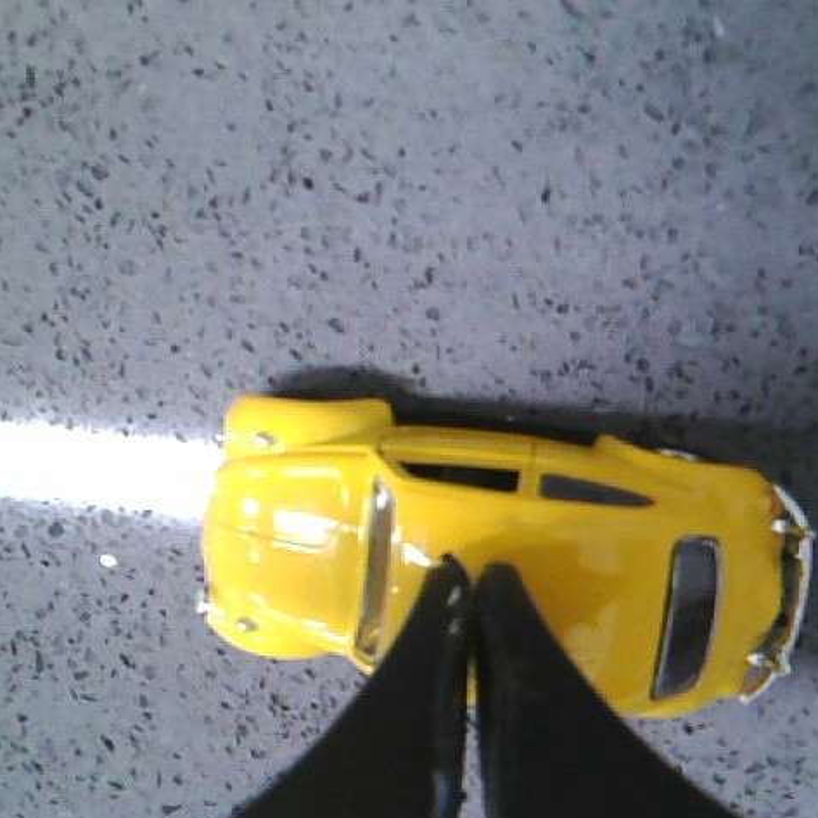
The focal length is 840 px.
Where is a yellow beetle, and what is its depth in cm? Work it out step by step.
Location: (661, 561)
Edges: (208, 509), (804, 605)
Span in the image = √((804 - 208)² + (605 - 509)²) = 604 px
Real span ≈ 10.4 cm
Depth = focal length · real span / span in the image = 840 · 10.4 / 604 = 14.5 cm
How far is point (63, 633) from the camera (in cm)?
17.9
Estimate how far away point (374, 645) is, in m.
0.134
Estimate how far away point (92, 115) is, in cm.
16.8
